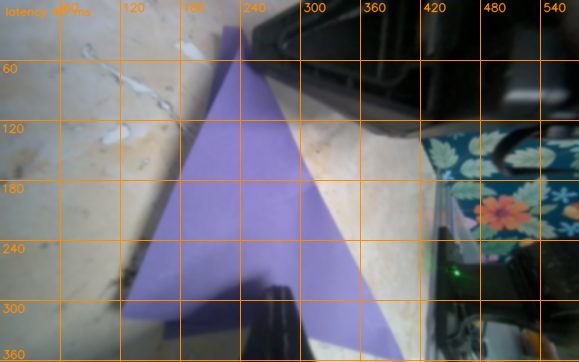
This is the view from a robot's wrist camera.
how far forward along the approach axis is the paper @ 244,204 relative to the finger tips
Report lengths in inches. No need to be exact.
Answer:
1 in
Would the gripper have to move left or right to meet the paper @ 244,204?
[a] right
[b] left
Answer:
[b]
